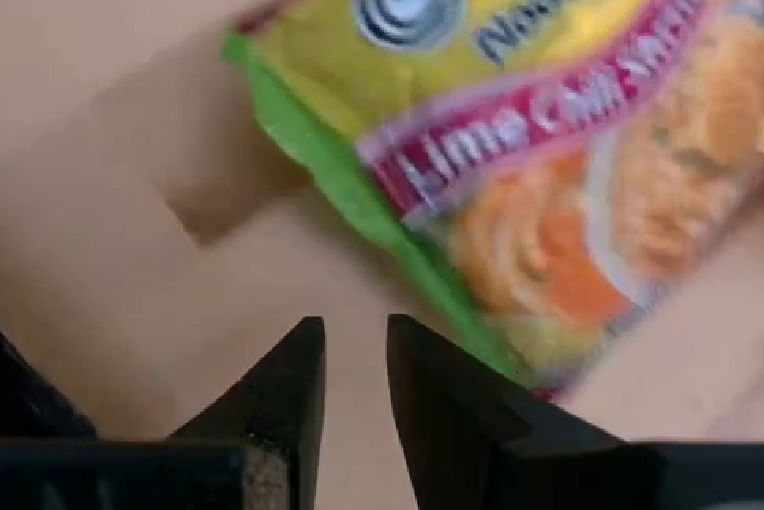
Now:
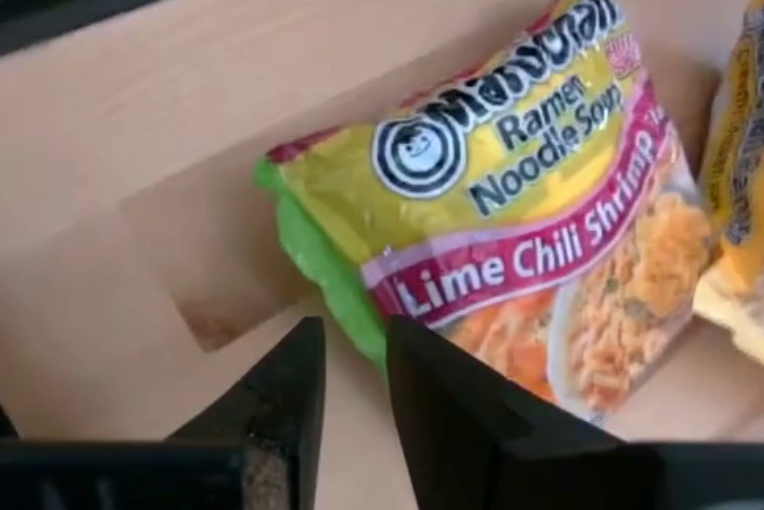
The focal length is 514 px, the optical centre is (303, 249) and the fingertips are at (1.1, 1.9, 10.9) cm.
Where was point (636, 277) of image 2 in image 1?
[691, 121]
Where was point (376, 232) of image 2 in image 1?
[367, 99]
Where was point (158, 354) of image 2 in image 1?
[149, 253]
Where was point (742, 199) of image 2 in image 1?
out of view
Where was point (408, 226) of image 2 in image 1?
[403, 88]
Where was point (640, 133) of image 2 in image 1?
out of view
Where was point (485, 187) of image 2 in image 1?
[492, 29]
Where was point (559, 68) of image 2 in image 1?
out of view
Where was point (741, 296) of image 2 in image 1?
out of view
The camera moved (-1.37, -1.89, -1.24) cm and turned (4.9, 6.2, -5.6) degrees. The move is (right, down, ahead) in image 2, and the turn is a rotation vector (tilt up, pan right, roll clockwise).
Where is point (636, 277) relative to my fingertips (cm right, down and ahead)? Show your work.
Match in image 1: (691, 121)
Lens distortion: small
With the camera's turn undone = (691, 121) rotated by (-4.9, -6.2, 5.6) degrees = (613, 207)
Disparity in y = 207 - 277 = -70 px
Pixels from centre = 207 - 249 = -42 px
Depth = (focal length × move down - pixels from centre × move ahead) / disparity = (514 × (-1.89) - (-42) × (-1.24)) / (-70) = (-971.46 - 52.08) / (-70) = -1023.54 / (-70) = 14.6 cm
Right of the camera = (x - centre x) × depth / focal length = (636 - 303) × 14.6 / 514 = 9.5 cm
Down from the camera = (y - centre y) × depth / focal length = (277 - 249) × 14.6 / 514 = 0.8 cm
From the fingertips = (right, down, depth) - fingertips = (9.5, 0.8, 14.6) - (1.1, 1.9, 10.9) = (8.4, -1.1, 3.7) cm
If I closed now, would that point be between the fingertips? no
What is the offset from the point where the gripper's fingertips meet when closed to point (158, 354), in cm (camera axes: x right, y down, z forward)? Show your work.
Match in image 1: (149, 253)
Lens distortion: small
With the camera's turn undone = (149, 253) rotated by (-4.9, -6.2, 5.6) degrees = (84, 280)
Disparity in x = 84 - 158 = -74 px
Pixels from centre = 84 - 303 = -219 px
Depth = (focal length × move right - pixels from centre × move ahead) / disparity = (514 × (-1.37) - (-219) × (-1.24)) / (-74) = (-704.18 - 271.56) / (-74) = -975.74 / (-74) = 13.2 cm
Right of the camera = (x - centre x) × depth / focal length = (158 - 303) × 13.2 / 514 = -3.7 cm
Down from the camera = (y - centre y) × depth / focal length = (354 - 249) × 13.2 / 514 = 2.7 cm
From the fingertips = (right, down, depth) - fingertips = (-3.7, 2.7, 13.2) - (1.1, 1.9, 10.9) = (-4.8, 0.8, 2.3) cm
If I closed now, would that point be between the fingertips? no
